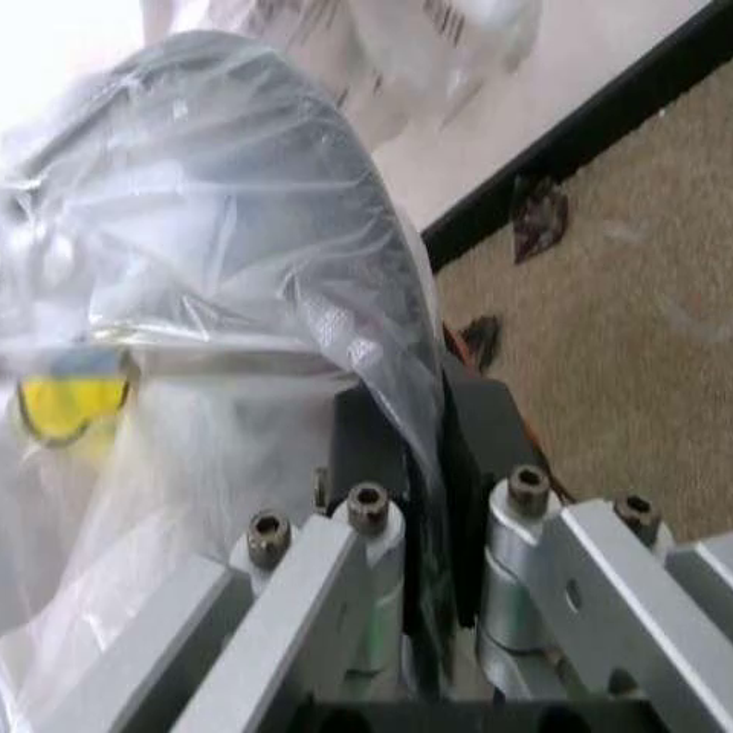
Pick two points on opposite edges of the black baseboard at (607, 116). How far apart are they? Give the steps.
True span ≈ 4.4 cm
Opposite edges: (593, 96), (622, 136)
Span in pixels = √((622 − 593)² + (136 − 96)²) = 49 px
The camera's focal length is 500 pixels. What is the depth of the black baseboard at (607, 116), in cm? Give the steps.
Depth = focal length × true span ÷ span in pixels = 500 × 4.4 ÷ 49 = 44.9 cm
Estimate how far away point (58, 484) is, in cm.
15.6
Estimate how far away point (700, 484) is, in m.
0.353
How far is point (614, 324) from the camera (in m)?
0.434
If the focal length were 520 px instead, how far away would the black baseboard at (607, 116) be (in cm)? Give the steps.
Depth = focal length × true span ÷ span in pixels = 520 × 4.4 ÷ 49 = 46.7 cm
